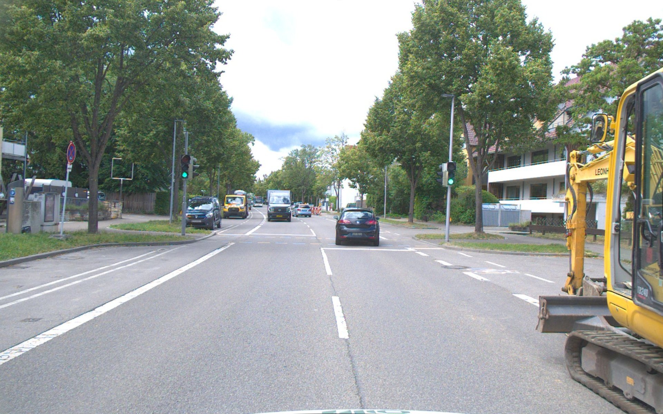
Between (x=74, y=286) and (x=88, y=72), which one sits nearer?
(x=74, y=286)

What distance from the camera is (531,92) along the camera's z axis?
27.9 m

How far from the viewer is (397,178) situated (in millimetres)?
53524

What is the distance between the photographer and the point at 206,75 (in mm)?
19711

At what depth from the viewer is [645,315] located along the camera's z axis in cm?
412

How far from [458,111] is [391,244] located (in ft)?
28.1

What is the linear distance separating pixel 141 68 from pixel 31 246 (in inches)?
250

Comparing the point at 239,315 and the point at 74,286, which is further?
the point at 74,286

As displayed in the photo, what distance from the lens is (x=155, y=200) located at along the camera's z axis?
5077 centimetres

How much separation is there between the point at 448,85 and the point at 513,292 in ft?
60.9

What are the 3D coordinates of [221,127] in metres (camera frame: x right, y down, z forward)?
(-7.51, -4.73, 36.37)

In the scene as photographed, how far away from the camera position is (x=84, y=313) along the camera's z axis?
7.78 metres

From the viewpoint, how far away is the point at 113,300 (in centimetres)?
877

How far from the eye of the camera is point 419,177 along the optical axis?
1757 inches

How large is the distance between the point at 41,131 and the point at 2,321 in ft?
46.1

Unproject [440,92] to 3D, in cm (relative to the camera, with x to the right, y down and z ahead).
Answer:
(500, -508, 2683)

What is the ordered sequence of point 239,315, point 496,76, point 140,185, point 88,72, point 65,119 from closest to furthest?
point 239,315, point 88,72, point 65,119, point 496,76, point 140,185

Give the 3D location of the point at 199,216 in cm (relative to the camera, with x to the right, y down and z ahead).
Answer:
(-744, 69, 3021)

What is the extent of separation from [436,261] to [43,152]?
149 feet

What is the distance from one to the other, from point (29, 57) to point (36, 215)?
499cm

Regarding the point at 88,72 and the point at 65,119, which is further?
the point at 65,119

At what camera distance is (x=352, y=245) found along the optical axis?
21540 millimetres

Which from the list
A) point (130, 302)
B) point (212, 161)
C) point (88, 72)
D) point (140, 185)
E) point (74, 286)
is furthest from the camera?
point (212, 161)
